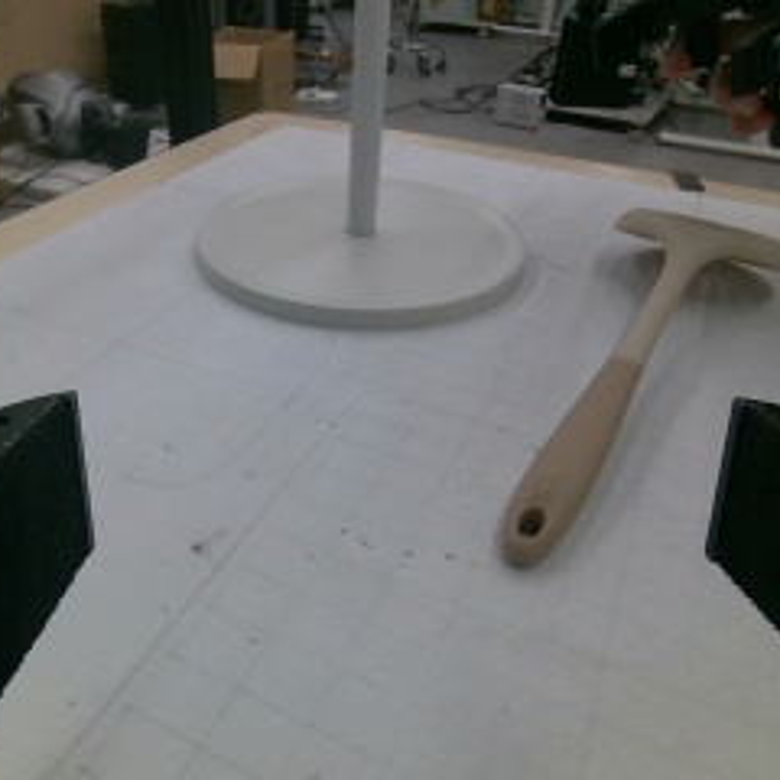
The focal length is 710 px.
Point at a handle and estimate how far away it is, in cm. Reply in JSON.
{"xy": [563, 469], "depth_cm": 26.6}
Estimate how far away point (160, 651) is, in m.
0.220
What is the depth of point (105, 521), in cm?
26.4
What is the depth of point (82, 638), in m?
0.224
